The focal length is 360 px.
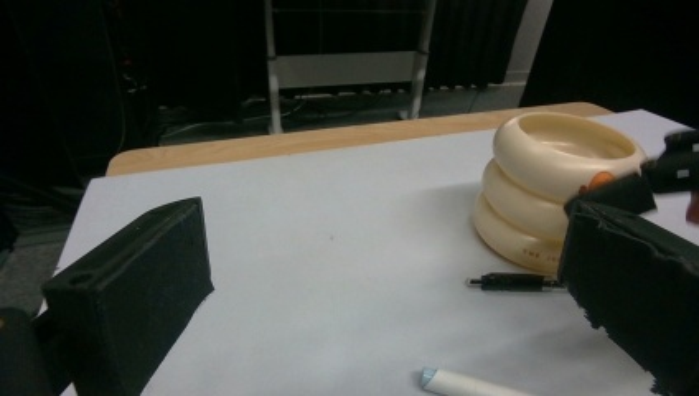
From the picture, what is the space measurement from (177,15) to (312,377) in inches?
68.03

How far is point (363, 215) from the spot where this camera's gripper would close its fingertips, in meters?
0.214

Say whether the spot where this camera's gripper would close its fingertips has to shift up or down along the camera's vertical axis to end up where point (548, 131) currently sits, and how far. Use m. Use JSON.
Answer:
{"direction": "up", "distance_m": 0.064}

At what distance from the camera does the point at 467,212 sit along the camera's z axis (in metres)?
0.339

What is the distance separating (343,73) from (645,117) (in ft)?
4.502

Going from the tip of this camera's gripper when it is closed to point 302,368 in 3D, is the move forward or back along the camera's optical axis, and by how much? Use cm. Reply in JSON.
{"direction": "forward", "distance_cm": 9.5}

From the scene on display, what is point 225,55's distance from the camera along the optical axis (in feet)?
5.012

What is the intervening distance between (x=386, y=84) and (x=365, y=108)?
251 millimetres

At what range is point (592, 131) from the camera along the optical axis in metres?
0.280

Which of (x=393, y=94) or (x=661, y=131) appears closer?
(x=661, y=131)

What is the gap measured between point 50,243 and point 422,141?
125.5cm

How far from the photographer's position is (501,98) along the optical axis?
2.403 metres

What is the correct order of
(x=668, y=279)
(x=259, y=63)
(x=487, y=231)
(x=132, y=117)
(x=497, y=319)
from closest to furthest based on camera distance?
(x=668, y=279) < (x=497, y=319) < (x=487, y=231) < (x=132, y=117) < (x=259, y=63)

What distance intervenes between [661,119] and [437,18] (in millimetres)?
1811

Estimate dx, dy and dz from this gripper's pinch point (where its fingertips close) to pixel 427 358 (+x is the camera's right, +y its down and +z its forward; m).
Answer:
(0.038, 0.090, 0.103)

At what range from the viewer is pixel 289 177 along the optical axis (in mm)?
372

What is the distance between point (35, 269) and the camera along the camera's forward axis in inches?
40.81

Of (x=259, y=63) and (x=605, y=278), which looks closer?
(x=605, y=278)

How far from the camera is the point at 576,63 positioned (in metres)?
1.239

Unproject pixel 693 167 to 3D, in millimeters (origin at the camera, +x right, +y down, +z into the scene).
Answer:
(176, -16, 182)

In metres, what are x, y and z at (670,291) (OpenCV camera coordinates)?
(0.054, 0.016, 0.060)

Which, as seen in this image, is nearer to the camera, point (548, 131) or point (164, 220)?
point (164, 220)

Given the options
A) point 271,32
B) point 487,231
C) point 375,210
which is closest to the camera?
point 487,231

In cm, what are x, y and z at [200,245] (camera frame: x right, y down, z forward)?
(-3.5, 1.1, 8.4)

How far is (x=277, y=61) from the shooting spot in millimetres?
1632

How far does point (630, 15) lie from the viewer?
3.425 feet

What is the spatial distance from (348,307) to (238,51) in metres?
1.537
